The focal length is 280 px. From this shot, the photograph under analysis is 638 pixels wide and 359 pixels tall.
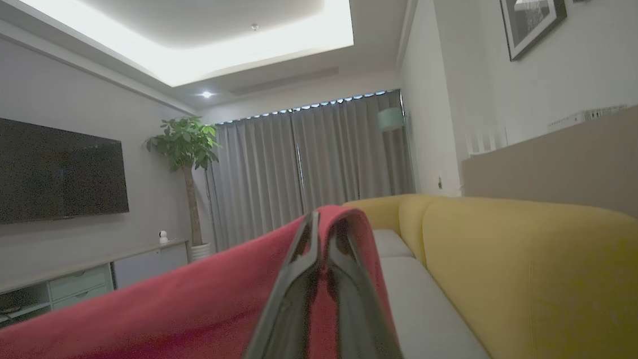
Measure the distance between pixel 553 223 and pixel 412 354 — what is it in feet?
1.441

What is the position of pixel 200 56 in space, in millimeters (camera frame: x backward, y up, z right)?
(-3231, 1391, -1344)

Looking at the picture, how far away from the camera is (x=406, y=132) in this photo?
3.807 metres

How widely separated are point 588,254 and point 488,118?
1.512 metres

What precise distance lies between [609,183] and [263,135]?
3879 mm

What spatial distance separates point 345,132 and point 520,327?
352.7cm

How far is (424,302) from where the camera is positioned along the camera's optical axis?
0.953m

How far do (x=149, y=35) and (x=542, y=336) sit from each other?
3.521m

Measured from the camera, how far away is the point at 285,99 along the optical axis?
4.079m

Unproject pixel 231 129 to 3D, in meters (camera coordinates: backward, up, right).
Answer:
(-4.225, 0.749, -1.315)

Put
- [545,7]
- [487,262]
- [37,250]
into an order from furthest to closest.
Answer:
[37,250] → [545,7] → [487,262]

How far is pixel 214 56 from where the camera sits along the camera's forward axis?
3.256 metres

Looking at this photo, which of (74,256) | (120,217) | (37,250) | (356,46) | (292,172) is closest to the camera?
(37,250)

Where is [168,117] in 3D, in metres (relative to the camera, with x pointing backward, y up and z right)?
(-3.699, 0.807, -1.979)

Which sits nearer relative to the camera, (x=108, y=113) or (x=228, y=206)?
(x=108, y=113)

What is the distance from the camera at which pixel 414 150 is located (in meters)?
3.372

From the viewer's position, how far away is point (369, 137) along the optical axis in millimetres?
3895

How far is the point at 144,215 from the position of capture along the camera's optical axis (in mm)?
3024

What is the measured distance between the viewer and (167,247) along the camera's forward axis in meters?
2.785

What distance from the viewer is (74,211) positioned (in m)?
2.238

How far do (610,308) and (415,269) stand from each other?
880 mm

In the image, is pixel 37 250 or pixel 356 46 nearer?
pixel 37 250

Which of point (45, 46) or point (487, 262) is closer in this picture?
point (487, 262)
